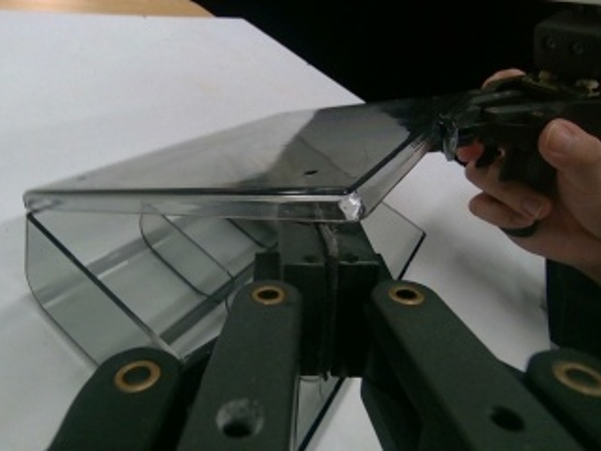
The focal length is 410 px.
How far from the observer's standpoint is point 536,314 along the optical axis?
0.349 m

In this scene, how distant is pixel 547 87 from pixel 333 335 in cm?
25.9

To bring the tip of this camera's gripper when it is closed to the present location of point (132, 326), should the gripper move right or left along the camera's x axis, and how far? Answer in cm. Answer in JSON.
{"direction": "left", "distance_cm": 5.4}

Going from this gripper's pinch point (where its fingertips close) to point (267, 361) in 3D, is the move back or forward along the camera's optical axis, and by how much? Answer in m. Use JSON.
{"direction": "back", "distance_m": 0.055}

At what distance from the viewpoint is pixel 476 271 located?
0.358 m

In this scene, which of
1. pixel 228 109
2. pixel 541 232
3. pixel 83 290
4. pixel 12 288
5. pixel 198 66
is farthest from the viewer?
pixel 198 66

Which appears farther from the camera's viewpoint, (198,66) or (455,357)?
(198,66)

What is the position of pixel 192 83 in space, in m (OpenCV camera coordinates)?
(-0.101, -0.132, 0.373)

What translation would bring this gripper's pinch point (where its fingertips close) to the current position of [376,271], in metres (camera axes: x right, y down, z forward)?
(0.013, 0.007, -0.029)

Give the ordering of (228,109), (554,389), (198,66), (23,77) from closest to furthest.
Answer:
1. (554,389)
2. (23,77)
3. (228,109)
4. (198,66)

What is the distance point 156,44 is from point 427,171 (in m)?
0.325

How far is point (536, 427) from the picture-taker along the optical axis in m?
0.047

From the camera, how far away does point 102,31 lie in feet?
1.205

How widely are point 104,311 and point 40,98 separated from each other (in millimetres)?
197

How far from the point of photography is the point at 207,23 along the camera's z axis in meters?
0.513

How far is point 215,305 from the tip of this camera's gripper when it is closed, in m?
0.108

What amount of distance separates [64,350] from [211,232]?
0.104 m

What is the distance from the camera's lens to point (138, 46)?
14.87 inches

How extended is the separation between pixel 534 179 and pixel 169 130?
0.254 m

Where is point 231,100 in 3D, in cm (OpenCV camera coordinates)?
(-6.6, -11.9, 38.5)

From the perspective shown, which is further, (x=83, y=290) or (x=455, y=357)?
(x=83, y=290)

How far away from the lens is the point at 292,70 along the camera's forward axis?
52.8 centimetres

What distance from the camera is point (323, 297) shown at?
80 mm

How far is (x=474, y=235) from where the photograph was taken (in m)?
0.410

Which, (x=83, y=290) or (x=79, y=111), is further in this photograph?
(x=79, y=111)

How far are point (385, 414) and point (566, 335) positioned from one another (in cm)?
33.2

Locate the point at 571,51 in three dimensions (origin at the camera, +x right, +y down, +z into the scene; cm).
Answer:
(16.2, -10.4, 25.5)
